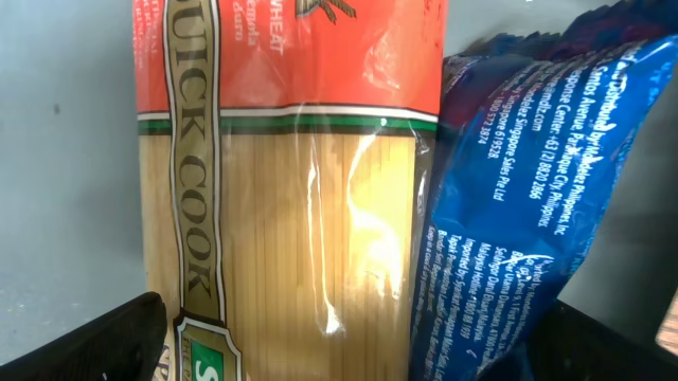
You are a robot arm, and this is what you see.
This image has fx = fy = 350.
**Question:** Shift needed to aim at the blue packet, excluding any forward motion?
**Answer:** 0.042 m right, 0.060 m up.

